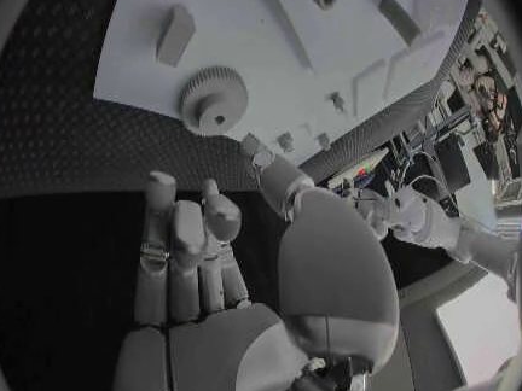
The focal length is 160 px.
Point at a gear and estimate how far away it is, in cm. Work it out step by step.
Location: (213, 100)
Endpoints: (213, 68), (213, 135)
Size in pixels = 135 - 68 = 67 px
Real size ≈ 4.8 cm
Depth = focal length × real size / size in pixels = 160 × 4.8 / 67 = 11.5 cm
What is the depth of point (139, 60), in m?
0.073
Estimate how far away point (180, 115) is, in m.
0.130
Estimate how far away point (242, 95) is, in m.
0.124
